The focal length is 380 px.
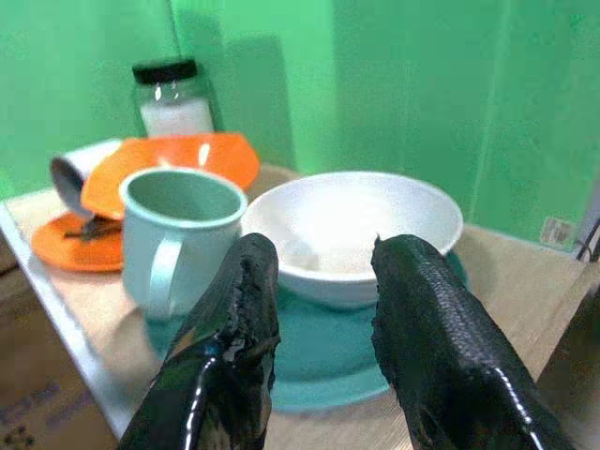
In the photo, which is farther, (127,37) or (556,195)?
(127,37)

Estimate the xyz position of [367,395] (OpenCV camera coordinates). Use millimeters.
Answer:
(35, 92, 200)

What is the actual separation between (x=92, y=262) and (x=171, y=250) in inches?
7.64

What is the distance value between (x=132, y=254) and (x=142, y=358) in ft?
0.268

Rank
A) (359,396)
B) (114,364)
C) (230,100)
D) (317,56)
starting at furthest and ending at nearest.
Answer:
(230,100) > (317,56) > (114,364) > (359,396)

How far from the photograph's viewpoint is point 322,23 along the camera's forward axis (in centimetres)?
39.1

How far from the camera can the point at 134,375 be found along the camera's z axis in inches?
10.22

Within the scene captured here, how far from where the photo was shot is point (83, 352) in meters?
0.284

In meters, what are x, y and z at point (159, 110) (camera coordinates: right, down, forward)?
(-0.202, -0.159, 0.545)

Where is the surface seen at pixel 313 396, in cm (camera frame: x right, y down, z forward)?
(0.7, 9.7, 21.0)

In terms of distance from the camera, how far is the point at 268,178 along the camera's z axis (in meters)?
0.517

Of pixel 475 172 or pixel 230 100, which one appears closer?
pixel 475 172

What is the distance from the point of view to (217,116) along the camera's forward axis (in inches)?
23.68

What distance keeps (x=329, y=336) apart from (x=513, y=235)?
0.192 meters

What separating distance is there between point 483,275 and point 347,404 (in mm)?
166

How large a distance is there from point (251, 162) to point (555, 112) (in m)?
0.280

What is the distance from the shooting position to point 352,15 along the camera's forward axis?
14.24 inches

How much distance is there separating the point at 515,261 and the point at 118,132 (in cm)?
57.6

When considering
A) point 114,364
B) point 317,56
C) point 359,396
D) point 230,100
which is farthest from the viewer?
point 230,100

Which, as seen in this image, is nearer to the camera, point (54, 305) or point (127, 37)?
point (54, 305)

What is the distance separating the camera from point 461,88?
312 mm

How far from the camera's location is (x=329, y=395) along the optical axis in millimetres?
208

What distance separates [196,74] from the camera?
55.2cm
